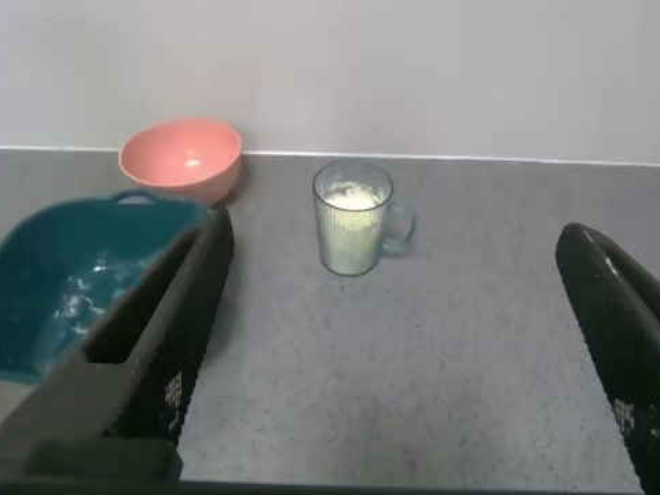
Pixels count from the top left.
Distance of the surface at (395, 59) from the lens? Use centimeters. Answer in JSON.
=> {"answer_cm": 59.3}
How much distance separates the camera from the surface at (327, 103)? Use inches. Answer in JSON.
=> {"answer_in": 25.1}
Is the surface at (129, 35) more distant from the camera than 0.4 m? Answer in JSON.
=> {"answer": true}
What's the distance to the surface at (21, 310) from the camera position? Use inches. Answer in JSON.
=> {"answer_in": 17.4}
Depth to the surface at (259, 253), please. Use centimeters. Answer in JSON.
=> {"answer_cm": 54.9}
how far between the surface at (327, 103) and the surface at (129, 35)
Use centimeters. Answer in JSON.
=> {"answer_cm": 26.6}
